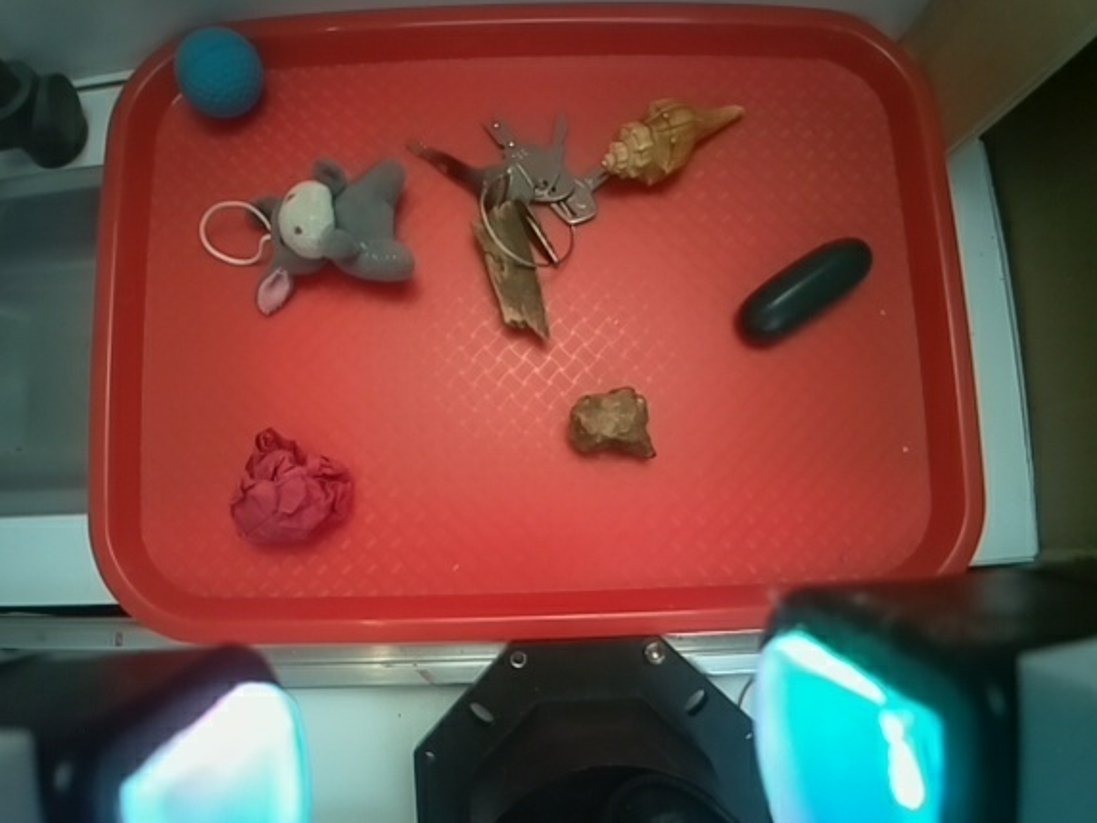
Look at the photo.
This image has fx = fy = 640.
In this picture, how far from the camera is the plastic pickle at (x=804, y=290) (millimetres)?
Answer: 305 mm
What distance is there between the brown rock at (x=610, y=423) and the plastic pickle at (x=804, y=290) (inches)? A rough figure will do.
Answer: 5 in
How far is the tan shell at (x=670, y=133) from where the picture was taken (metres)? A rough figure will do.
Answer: 0.31 m
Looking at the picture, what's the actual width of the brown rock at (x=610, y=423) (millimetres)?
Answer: 37 mm
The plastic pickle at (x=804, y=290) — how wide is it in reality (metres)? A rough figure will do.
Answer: 0.03 m
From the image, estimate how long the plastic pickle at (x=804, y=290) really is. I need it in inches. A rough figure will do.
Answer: 3 in
